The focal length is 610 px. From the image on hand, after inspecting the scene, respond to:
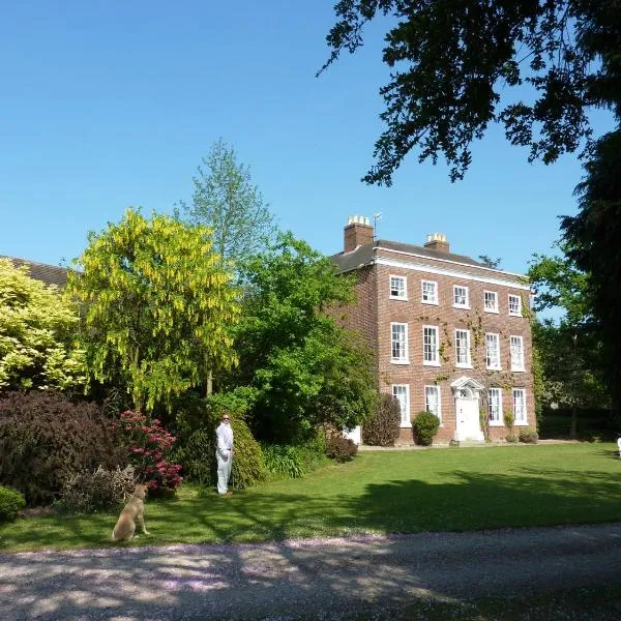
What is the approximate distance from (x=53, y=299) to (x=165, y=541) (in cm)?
847

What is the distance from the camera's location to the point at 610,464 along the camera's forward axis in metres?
21.6

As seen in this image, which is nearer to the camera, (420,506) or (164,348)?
(420,506)

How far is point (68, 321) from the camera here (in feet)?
49.1

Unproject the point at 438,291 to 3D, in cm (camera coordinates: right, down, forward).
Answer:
(721, -108, 3425)

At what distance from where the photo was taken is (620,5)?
4656 millimetres

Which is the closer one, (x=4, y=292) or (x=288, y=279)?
(x=4, y=292)

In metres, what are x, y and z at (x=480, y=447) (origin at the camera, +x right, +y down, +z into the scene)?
(8.53, 6.87, 30.42)

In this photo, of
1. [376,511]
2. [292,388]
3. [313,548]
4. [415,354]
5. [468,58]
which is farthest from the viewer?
[415,354]

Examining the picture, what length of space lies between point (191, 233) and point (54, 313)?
391 cm

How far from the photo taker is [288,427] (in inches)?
742

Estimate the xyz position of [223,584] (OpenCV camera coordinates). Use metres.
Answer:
(-0.97, 3.04, 6.73)

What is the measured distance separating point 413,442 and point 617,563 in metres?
24.2

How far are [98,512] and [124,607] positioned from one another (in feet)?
20.4

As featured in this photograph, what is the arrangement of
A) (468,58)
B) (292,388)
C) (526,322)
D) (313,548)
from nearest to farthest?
(468,58), (313,548), (292,388), (526,322)

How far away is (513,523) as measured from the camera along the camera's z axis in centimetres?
1031

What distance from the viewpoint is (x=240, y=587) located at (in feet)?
21.7

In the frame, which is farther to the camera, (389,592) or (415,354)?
(415,354)

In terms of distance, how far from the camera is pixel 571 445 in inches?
1329

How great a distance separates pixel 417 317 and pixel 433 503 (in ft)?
69.3

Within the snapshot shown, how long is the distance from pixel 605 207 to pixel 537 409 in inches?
1449

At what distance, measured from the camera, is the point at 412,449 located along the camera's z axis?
28.5 meters

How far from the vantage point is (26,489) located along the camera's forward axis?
462 inches
